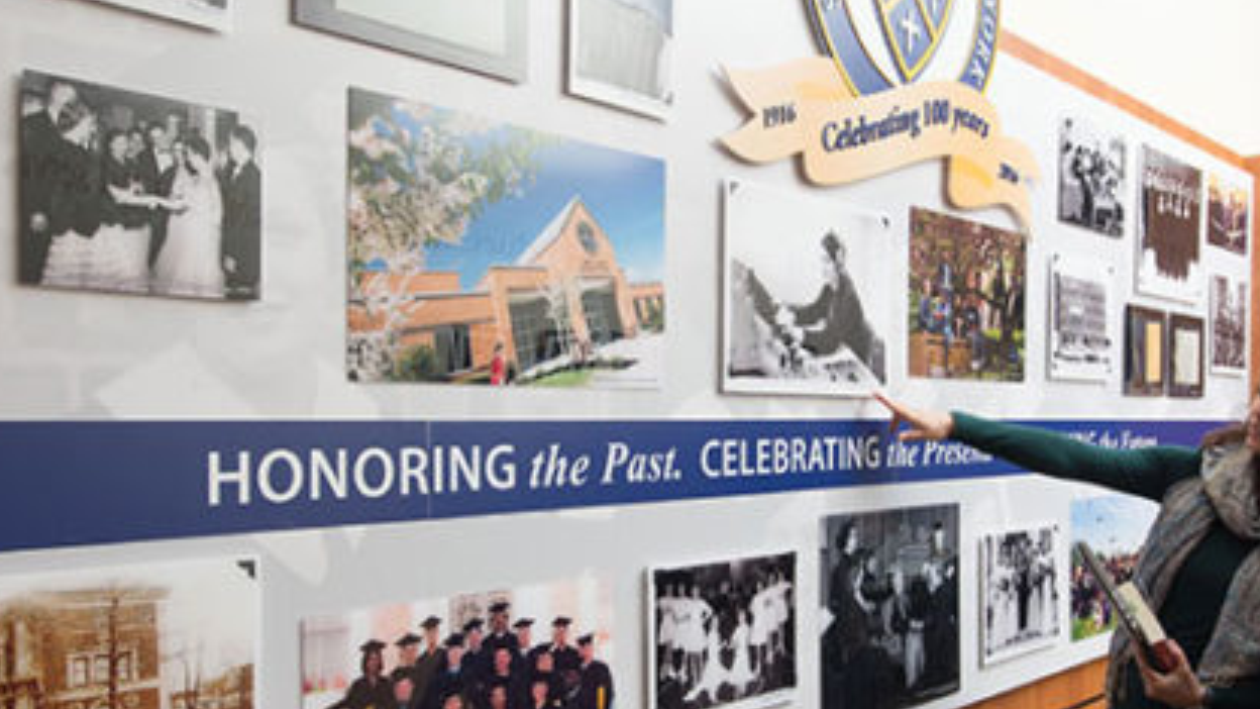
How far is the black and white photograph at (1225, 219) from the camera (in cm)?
353.1
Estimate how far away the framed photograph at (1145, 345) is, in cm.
304.5
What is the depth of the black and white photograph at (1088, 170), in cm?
277.9
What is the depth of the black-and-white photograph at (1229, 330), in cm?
355.1
